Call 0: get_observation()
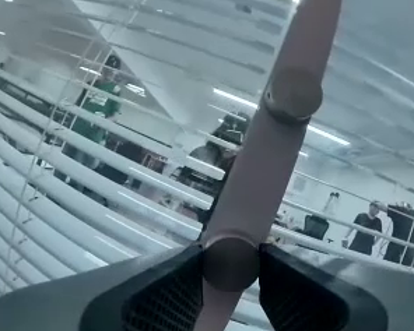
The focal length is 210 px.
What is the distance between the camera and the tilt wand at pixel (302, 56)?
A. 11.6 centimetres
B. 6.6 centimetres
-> A
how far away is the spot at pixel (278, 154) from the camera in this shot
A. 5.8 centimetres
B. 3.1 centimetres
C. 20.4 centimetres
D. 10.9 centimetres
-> D
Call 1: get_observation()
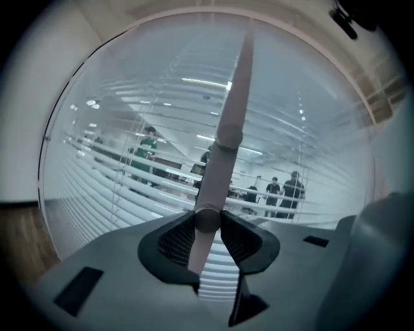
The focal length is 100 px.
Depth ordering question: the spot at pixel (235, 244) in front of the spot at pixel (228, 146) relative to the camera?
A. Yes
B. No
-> A
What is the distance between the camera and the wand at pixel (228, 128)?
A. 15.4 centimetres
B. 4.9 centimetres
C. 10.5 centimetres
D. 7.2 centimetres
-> C
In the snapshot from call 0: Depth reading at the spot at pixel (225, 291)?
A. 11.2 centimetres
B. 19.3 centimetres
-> A
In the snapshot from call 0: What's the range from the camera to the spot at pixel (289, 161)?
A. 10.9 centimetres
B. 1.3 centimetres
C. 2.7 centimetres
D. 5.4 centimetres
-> A
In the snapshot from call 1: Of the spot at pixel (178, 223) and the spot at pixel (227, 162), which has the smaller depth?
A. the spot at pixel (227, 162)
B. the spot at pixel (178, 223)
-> B
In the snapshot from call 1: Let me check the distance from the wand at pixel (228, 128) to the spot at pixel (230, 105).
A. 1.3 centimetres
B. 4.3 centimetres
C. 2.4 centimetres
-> B
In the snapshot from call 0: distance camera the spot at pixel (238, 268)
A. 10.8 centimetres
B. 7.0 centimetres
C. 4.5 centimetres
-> A
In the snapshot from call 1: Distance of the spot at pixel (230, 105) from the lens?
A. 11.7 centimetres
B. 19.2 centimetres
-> A
